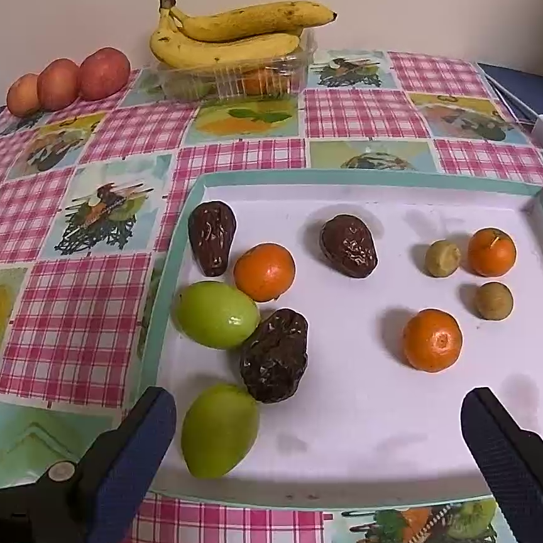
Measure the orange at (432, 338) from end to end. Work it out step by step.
Actual span ~ 3.7 cm
Opposite edges: (432, 308), (432, 371)
Span in pixels = 371 - 308 = 63 px
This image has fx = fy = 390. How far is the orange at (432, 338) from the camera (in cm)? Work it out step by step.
Depth = focal length * actual span / span in pixels = 390 * 3.7 / 63 = 22.9 cm
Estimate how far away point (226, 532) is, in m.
0.18
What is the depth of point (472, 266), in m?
0.27
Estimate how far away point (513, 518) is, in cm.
6.9
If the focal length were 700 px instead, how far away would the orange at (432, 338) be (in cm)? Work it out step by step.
Depth = focal length * actual span / span in pixels = 700 * 3.7 / 63 = 41.1 cm
